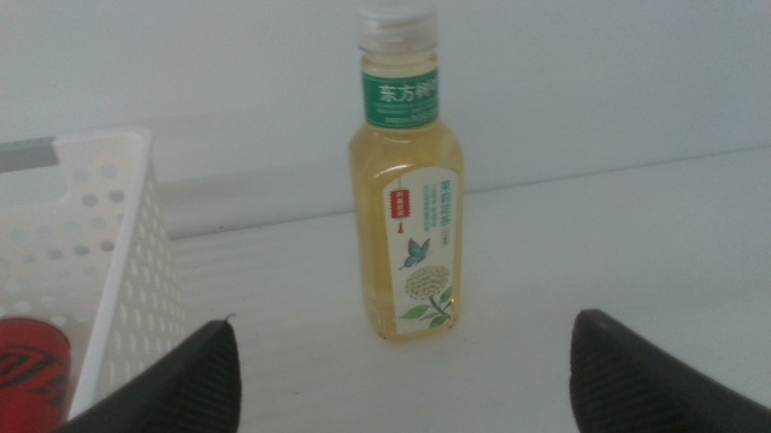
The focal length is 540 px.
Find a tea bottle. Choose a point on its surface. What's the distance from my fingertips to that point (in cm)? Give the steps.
Where the fingertips would meet: at (403, 358), depth: about 11.9 cm
Tea bottle: at (410, 181), depth: about 28.7 cm
Forward = object depth - fingertip depth = 28.7 - 11.9 = 16.8 cm
Right of the fingertips: about 0.9 cm
Down from the fingertips: about -5.0 cm
Total distance = sqrt(forward^2 + right^2 + down^2) = sqrt(16.8^2 + 0.9^2 + (-5.0)^2) = 17.6 cm
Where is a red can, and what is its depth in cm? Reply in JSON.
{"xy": [29, 360], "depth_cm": 30.6}
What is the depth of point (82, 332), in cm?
35.7
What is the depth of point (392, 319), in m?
0.344
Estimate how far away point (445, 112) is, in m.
0.472
